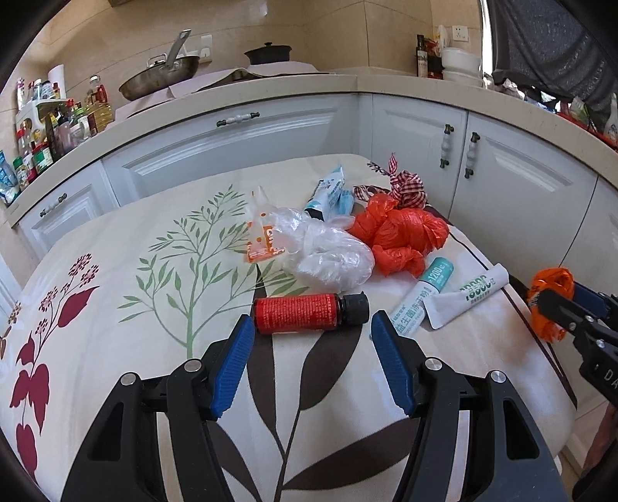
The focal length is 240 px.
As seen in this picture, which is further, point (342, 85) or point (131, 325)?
point (342, 85)

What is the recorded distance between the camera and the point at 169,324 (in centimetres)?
15.8

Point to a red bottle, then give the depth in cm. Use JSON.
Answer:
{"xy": [299, 318], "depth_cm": 13.7}

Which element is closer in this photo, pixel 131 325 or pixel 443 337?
pixel 443 337

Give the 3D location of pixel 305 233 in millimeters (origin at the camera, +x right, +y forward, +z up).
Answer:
(-5, 170, 19)

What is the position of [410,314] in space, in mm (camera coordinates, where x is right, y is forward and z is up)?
(65, 146, -37)

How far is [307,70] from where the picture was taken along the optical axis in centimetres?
64.0

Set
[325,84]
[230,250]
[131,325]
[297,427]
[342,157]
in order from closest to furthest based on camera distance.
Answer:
[297,427] → [131,325] → [230,250] → [342,157] → [325,84]

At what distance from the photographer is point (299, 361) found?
135mm

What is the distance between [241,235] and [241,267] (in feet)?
0.167

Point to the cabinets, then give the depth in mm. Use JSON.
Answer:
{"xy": [240, 135], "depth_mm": 570}

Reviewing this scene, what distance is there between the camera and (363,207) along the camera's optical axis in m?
0.263

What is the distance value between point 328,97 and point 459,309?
2.362 feet

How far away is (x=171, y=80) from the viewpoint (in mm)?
497

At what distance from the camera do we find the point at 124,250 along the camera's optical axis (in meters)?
0.244

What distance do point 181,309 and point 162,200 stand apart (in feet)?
0.921

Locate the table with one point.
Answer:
(96, 239)

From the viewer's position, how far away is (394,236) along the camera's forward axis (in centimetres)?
17.1

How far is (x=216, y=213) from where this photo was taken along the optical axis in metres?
0.284

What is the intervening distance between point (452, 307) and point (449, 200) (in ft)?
1.747
